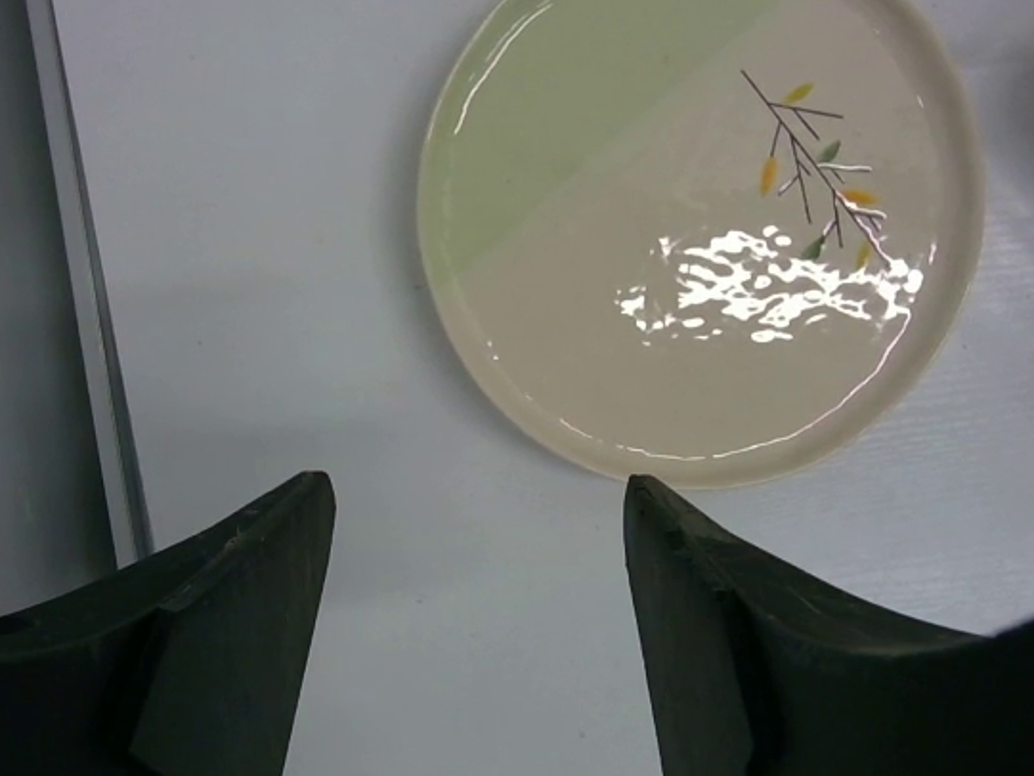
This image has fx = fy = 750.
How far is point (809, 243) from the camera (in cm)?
28.1
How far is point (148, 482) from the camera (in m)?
0.31
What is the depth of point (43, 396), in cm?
31.3
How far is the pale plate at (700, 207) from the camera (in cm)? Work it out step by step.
Real size ≈ 21.2 cm
Edges: (417, 214), (983, 214)
Apparent size = 983 − 417 = 566 px
Depth = focal length × real size ÷ apparent size = 750 × 21.2 ÷ 566 = 28.1 cm
